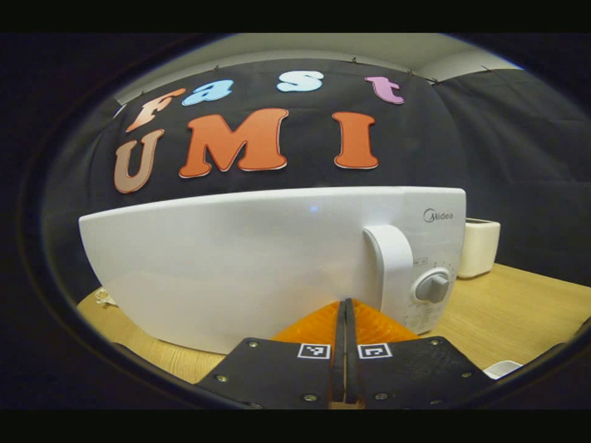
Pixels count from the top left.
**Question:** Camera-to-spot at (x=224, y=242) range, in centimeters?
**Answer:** 13.1 centimetres

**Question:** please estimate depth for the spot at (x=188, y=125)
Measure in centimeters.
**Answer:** 61.1 centimetres

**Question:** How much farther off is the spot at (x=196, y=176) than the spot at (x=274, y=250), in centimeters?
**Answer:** 50.4 centimetres

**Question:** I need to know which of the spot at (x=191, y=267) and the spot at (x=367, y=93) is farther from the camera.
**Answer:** the spot at (x=367, y=93)

